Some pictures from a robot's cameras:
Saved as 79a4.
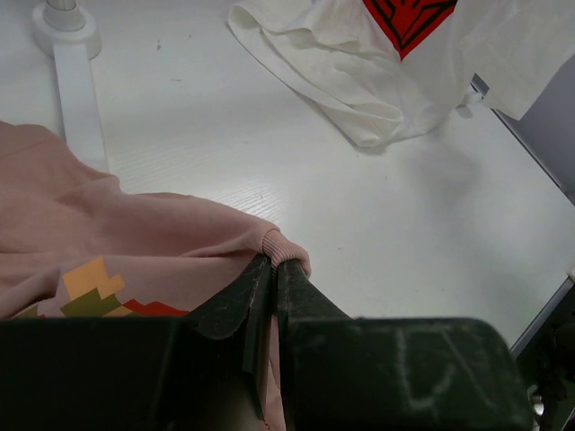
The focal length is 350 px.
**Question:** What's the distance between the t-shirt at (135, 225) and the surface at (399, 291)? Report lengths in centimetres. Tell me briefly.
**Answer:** About 27.0cm, straight-line.

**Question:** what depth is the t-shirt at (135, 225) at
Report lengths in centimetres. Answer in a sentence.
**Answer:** It's 23.2cm away.

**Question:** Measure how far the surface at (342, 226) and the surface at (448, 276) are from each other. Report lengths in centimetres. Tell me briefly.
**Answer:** Around 13.9cm.

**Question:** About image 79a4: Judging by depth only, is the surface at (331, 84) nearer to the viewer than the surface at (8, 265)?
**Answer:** No

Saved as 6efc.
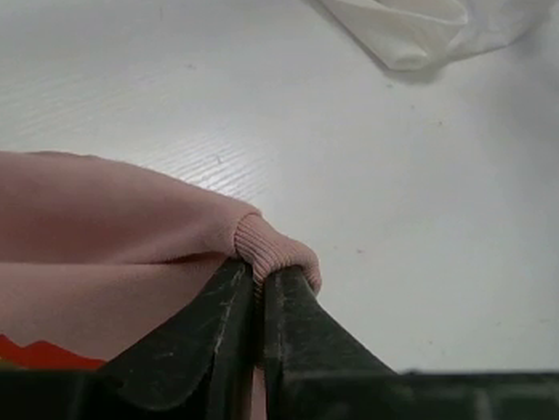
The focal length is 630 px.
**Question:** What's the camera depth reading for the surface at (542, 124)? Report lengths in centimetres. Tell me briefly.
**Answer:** About 46.9cm.

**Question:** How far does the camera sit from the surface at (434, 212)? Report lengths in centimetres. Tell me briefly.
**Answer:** 40.1cm or so.

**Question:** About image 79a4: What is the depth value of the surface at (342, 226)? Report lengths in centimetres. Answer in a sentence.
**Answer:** I'd say 38.4cm.

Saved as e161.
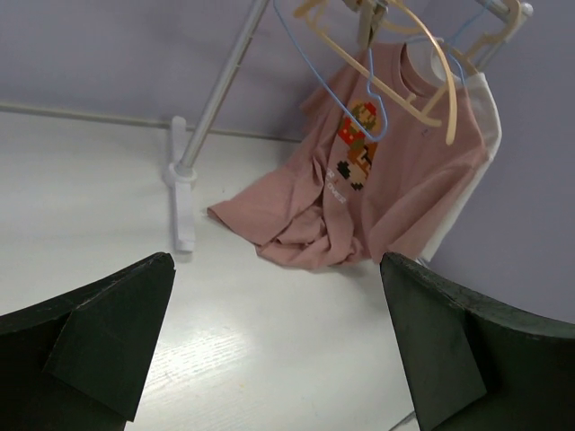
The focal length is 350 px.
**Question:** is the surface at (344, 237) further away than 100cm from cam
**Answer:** No

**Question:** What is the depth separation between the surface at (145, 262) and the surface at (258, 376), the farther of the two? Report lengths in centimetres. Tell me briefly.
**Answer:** About 35.5cm further away.

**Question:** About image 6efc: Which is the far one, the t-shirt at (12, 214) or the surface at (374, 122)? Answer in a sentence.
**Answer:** The surface at (374, 122) is the more distant one.

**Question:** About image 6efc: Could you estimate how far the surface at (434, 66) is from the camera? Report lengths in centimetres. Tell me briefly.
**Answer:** Around 45.7cm.

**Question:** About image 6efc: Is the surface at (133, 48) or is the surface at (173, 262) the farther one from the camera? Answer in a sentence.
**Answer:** The surface at (133, 48) is further away.

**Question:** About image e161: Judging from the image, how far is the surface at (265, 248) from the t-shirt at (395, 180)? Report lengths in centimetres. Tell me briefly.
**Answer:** roughly 28.8cm

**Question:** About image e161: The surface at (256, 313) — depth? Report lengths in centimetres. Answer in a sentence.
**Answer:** The camera is 54.9cm from the surface at (256, 313).

